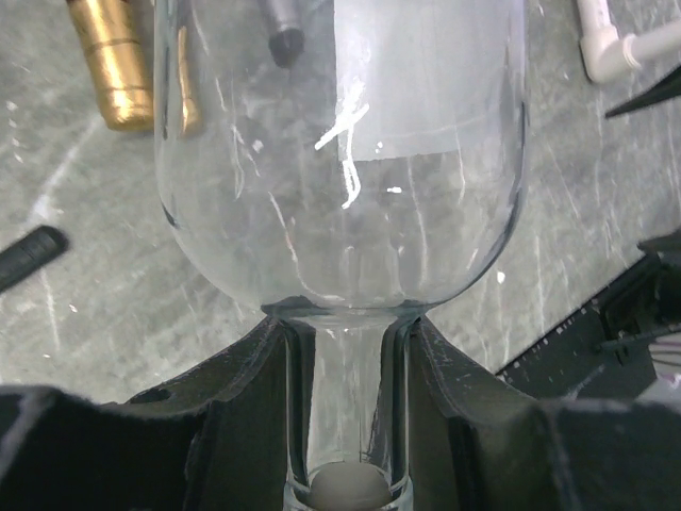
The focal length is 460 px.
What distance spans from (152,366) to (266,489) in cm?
22.5

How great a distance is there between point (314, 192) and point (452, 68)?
4.0 cm

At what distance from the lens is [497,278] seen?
1.313 ft

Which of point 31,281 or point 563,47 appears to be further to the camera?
point 563,47

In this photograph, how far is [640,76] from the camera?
48.7cm

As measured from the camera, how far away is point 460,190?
0.105 m

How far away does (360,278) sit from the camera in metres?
0.107

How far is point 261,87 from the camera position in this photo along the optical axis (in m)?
0.099

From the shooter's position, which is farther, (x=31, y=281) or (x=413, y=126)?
(x=31, y=281)

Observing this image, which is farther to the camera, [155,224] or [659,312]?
[659,312]

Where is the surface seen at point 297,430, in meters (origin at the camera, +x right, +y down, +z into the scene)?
(-0.011, 0.047, 0.123)

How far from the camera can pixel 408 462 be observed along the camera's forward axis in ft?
0.398

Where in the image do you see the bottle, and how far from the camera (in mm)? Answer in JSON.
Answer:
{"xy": [348, 160], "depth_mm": 100}

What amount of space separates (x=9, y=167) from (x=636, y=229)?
0.551 meters

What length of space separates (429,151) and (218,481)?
75mm

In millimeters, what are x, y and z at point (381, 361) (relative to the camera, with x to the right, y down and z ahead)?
(11, 28, 119)

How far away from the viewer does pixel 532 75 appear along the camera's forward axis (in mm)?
425

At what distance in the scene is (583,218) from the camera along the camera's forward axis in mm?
445
